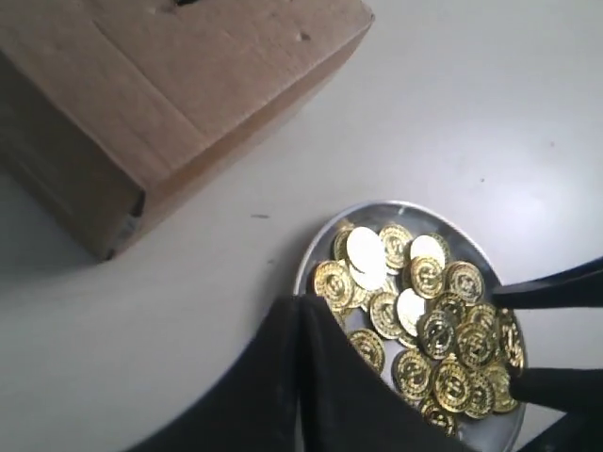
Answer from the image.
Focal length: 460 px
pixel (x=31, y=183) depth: 24.3 centimeters
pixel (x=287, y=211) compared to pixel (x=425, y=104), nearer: Pixel (x=287, y=211)
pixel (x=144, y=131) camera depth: 19.0 centimeters
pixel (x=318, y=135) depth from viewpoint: 37.3 centimeters
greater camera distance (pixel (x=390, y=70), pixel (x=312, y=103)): Pixel (x=390, y=70)
